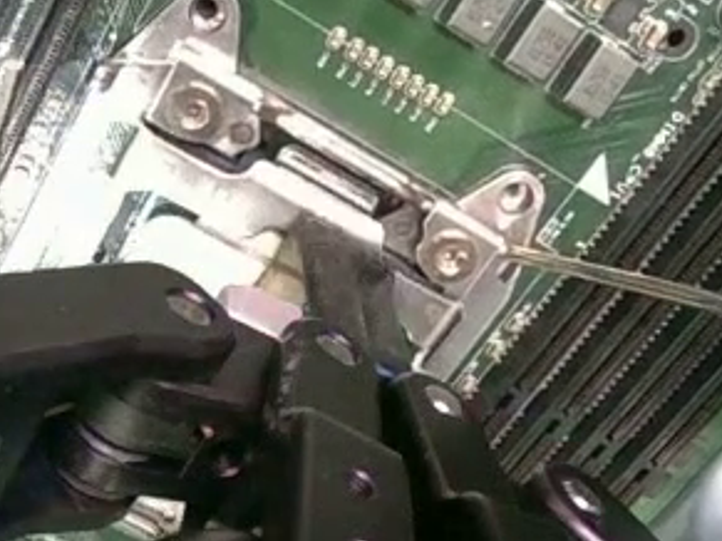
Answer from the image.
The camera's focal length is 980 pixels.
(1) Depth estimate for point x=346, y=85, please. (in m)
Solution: Around 0.155 m.
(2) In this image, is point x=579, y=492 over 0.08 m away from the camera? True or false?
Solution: true
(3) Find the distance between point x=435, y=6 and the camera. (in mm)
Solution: Roughly 151 mm from the viewpoint.
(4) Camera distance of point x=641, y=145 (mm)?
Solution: 163 mm.
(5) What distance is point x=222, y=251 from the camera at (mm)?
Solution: Looks like 157 mm.
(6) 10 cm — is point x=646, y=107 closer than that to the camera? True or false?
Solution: false
